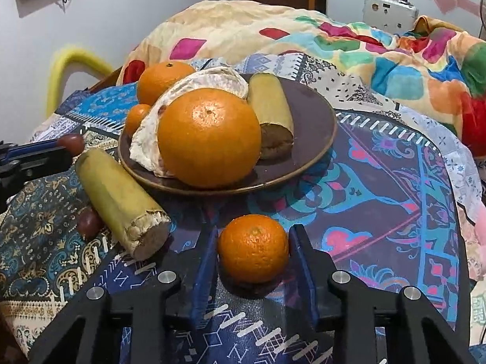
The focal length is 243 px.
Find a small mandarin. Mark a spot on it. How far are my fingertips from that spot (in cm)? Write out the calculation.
Where the fingertips would meet: pixel (253, 239), depth ≈ 12.9 cm
Small mandarin: pixel (253, 248), depth ≈ 10.6 cm
Forward = object depth - fingertip depth = 10.6 - 12.9 = -2.3 cm
Right of the fingertips ≈ 0.0 cm
Down from the fingertips ≈ -0.2 cm
Total distance = √(forward² + right² + down²) = √((-2.3)² + 0.0² + (-0.2)²) = 2.3 cm
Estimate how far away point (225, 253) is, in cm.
11.0
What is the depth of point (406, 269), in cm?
11.6
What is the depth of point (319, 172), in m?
0.180
